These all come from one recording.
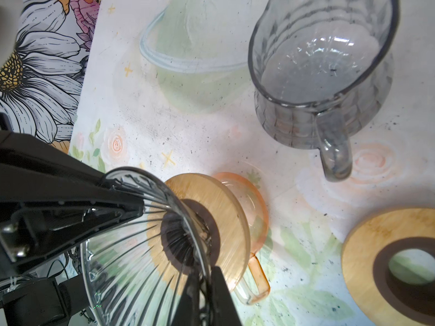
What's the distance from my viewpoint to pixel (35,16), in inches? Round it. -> 14 inches or so.
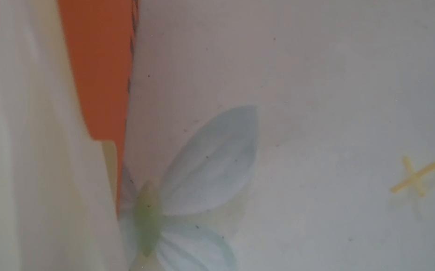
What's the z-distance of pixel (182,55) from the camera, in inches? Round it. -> Looks like 6 inches.
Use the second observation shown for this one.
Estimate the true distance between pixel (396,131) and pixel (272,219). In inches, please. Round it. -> About 3 inches apart.
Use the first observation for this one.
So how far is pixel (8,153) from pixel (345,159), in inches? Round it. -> Best guess: 8 inches.
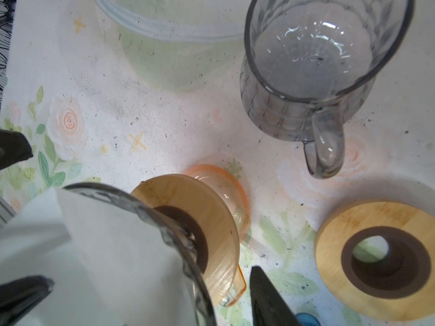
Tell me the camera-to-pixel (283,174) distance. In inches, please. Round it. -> It's roughly 8 inches from the lens.
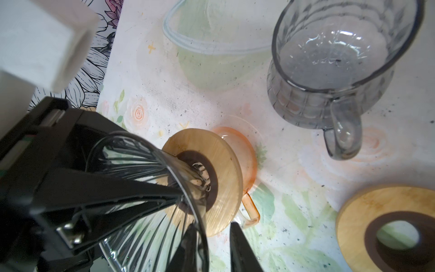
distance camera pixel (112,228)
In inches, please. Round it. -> That's 4 inches.
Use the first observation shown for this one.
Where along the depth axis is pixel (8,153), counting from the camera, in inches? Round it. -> Somewhere near 4 inches.
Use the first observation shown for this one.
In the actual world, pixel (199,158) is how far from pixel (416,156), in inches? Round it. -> Just about 9 inches.
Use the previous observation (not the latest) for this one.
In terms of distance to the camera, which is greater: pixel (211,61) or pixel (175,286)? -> Pixel (211,61) is deeper.
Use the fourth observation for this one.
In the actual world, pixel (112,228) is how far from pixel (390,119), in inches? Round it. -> It's about 10 inches.
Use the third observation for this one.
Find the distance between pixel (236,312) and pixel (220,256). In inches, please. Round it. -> My estimate is 6 inches.
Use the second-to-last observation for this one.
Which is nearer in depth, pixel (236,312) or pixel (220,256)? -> Pixel (220,256) is nearer the lens.
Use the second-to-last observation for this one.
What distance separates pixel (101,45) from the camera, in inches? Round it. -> 10 inches.
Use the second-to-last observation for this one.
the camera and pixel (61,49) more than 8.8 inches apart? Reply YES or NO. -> YES
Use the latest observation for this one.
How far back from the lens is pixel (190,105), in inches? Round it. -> 11 inches from the camera.
